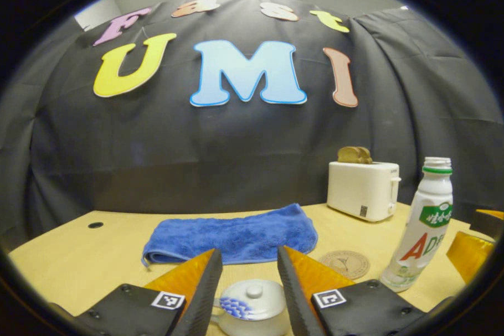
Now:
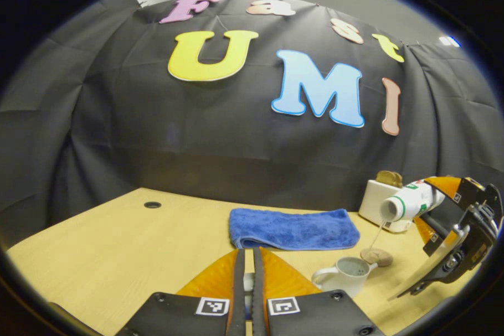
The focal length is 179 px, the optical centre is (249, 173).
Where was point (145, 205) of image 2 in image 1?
[89, 226]
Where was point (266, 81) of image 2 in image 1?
[185, 78]
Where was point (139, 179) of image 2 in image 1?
[91, 202]
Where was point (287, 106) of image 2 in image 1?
[208, 97]
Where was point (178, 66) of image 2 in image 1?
[101, 85]
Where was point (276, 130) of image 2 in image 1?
[200, 127]
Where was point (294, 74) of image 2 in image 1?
[213, 63]
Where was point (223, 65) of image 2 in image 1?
[139, 72]
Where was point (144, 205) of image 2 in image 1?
[88, 226]
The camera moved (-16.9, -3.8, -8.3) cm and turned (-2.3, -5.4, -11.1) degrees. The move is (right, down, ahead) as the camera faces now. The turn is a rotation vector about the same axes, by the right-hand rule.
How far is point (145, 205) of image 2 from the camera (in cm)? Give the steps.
Match in image 1: (89, 226)
Lens distortion: too large to triangulate
Depth by eye ≈ 51.5 cm
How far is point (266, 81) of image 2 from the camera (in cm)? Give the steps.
Match in image 1: (185, 78)
Lens distortion: too large to triangulate
Depth by eye ≈ 60.2 cm
